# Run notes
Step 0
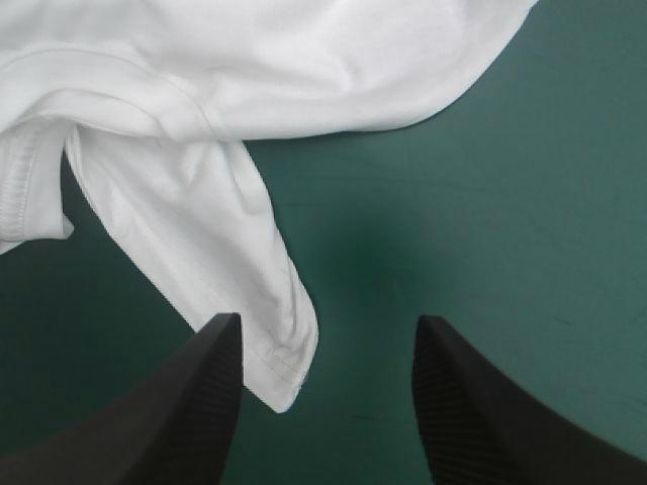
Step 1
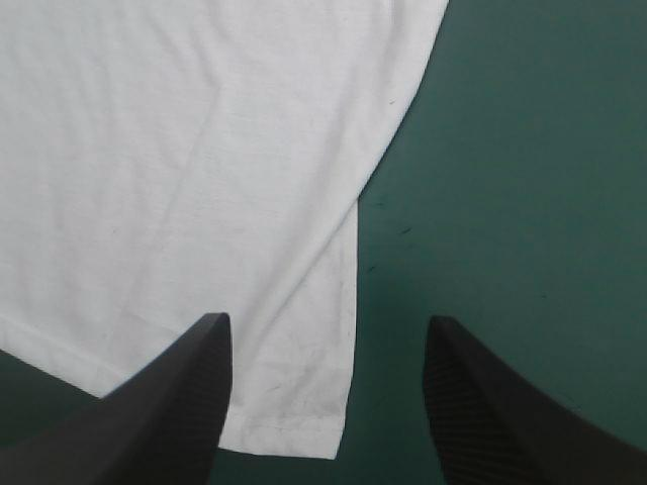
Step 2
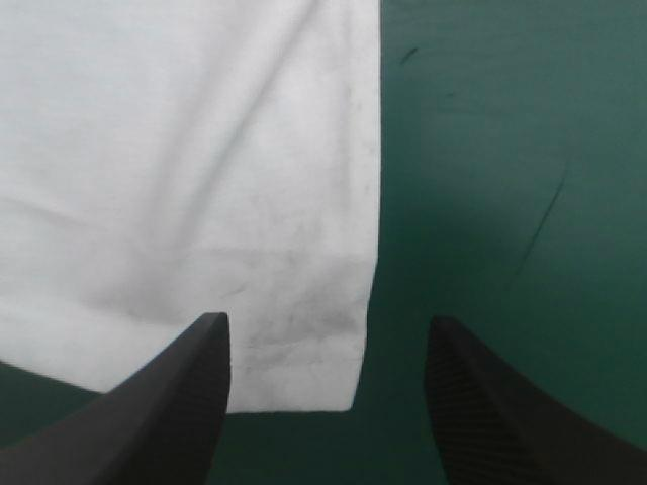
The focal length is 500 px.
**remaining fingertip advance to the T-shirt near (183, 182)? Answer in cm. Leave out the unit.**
5.2

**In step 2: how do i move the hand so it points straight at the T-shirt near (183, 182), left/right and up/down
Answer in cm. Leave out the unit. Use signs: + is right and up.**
-4.6, +2.7

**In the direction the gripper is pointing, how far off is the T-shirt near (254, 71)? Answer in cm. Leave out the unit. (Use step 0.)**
15.5

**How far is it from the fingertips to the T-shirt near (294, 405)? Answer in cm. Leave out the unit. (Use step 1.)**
19.7

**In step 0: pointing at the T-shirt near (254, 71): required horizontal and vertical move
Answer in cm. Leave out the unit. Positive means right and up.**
-3.6, +5.4

